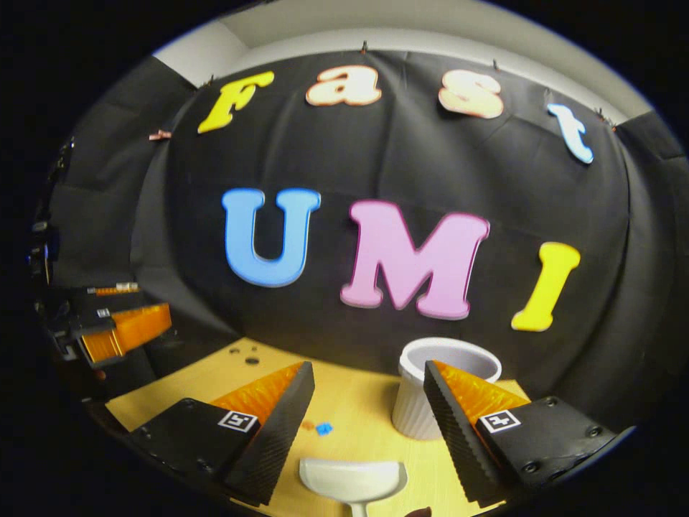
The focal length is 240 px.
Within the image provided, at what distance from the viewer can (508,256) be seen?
0.484 m

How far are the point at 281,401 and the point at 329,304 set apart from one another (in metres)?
0.527

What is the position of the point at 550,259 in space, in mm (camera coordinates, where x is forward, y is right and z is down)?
(450, 574, -2)

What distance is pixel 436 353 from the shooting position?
495 mm

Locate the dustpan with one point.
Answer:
(352, 480)

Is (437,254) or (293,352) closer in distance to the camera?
(437,254)

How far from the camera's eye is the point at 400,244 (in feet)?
1.752

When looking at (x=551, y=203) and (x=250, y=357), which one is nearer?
(x=551, y=203)

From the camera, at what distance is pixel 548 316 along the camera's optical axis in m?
0.479

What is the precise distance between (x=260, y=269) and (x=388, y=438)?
0.604m

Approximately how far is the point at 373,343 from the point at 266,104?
2.859 feet

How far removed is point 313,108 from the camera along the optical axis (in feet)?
1.634

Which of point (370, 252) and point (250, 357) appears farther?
point (250, 357)

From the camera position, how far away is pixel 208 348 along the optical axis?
756 mm

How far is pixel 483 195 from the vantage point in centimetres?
47.0

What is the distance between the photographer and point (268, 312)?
0.674 m

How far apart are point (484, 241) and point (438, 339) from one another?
30.4 cm

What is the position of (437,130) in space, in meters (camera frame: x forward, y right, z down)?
(0.461, 0.222, -0.372)
